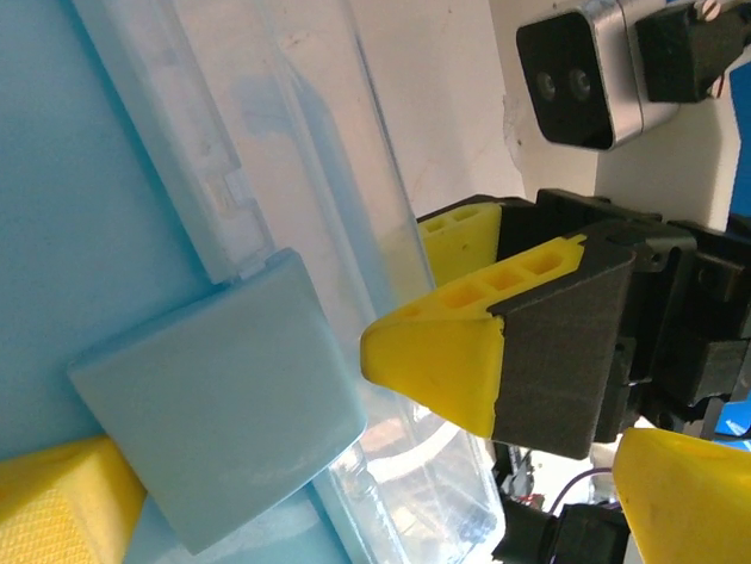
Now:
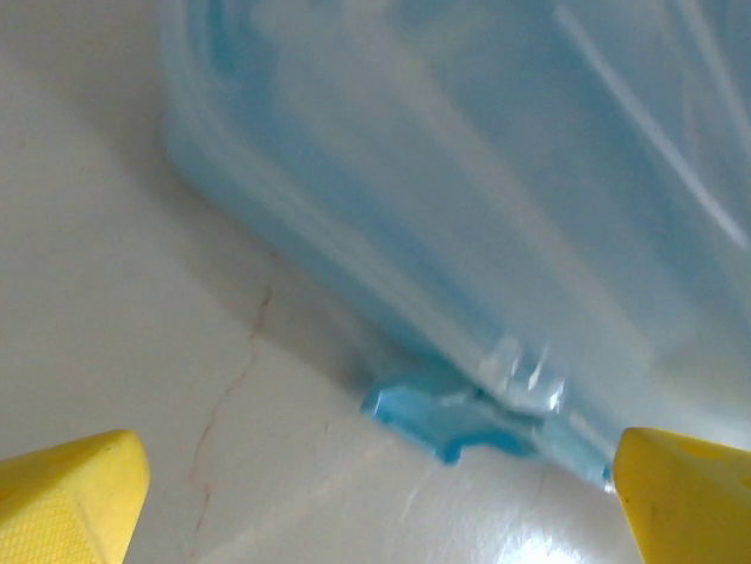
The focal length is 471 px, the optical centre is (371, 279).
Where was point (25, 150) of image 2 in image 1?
out of view
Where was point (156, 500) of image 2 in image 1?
out of view
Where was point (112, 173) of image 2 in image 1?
out of view
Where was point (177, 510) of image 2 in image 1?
out of view
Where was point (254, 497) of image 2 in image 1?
out of view
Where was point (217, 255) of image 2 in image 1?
out of view
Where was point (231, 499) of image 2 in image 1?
out of view
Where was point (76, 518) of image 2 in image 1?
on the gripper
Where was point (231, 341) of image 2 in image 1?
out of view
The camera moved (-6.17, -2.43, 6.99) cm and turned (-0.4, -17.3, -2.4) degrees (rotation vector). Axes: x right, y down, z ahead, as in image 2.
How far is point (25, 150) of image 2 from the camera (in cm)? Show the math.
Same point in image 1: out of view, so can't triangulate
Depth by eye ≈ 11.7 cm
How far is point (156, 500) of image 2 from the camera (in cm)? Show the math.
Same point in image 1: out of view, so can't triangulate
Depth by eye ≈ 13.8 cm
